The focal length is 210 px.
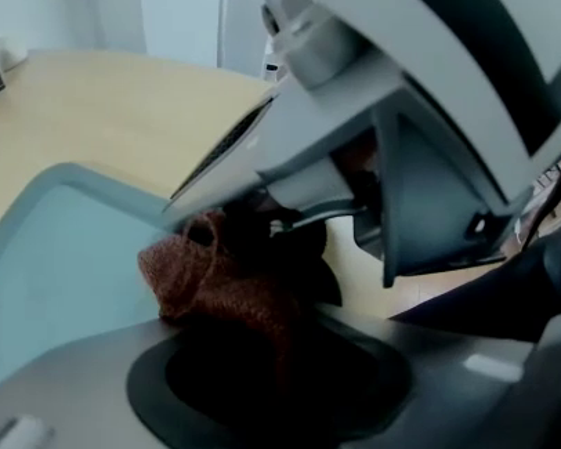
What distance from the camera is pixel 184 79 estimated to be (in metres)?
0.221

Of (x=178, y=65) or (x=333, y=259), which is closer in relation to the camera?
(x=333, y=259)

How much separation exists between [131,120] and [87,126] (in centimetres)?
5.2

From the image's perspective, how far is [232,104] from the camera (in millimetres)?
209

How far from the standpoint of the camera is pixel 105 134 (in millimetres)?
152

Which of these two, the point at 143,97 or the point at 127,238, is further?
the point at 143,97

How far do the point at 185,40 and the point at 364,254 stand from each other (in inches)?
45.48

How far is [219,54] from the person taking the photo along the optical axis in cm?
102.9

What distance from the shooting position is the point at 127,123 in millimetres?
165

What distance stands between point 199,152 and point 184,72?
17.7 centimetres

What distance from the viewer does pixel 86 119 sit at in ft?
0.513

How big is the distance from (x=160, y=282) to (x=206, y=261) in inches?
0.84

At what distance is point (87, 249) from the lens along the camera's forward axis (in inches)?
4.15

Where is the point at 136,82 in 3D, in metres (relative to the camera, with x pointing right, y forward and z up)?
(-0.192, 0.202, 0.187)

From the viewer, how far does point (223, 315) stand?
0.070m

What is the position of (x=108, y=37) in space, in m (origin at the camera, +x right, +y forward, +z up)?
(-0.682, 0.474, 0.729)

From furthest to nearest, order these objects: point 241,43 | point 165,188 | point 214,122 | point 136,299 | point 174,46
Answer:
point 241,43
point 174,46
point 214,122
point 165,188
point 136,299
